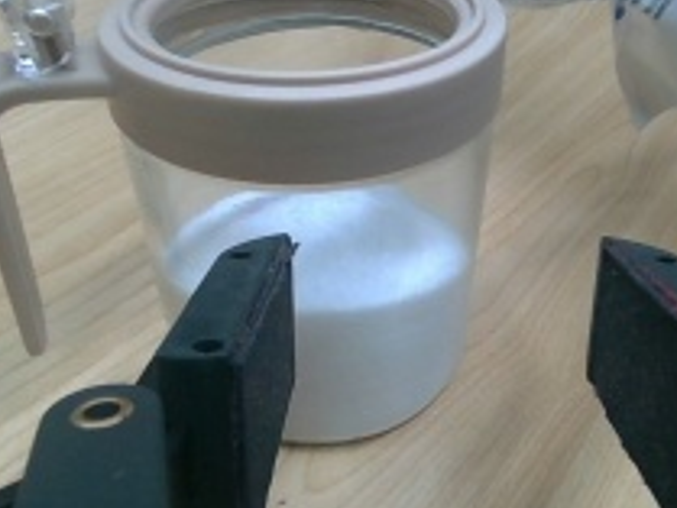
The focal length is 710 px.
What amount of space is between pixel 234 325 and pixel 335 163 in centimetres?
4.5

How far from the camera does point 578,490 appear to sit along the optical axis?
15.8 centimetres

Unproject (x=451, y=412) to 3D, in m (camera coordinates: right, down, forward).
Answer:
(0.029, 0.040, 0.176)

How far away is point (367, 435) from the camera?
16.8cm

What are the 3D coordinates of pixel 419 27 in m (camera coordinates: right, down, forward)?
(0.018, -0.051, 0.157)

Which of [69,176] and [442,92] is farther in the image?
[69,176]

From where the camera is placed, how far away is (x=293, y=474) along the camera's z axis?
0.164 meters

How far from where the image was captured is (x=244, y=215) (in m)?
0.128

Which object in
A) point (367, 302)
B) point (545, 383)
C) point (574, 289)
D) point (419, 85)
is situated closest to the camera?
point (419, 85)

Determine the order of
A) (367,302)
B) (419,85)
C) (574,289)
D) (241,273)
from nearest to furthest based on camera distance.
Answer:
(241,273) → (419,85) → (367,302) → (574,289)

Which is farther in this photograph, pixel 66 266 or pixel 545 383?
pixel 66 266

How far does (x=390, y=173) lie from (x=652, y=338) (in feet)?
0.177

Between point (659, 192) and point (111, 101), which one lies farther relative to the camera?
point (659, 192)

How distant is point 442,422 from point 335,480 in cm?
3.1

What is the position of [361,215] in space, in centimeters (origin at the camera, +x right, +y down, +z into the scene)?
(0.4, -0.7, 12.8)

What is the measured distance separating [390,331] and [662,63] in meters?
0.128

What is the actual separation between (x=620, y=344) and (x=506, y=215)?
0.493ft

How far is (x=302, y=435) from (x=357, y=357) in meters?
0.027

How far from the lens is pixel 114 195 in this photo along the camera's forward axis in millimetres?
252

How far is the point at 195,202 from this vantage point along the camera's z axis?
0.432ft

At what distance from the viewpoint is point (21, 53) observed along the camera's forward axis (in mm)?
125

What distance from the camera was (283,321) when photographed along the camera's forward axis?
0.098 metres

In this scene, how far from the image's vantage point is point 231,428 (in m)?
0.075
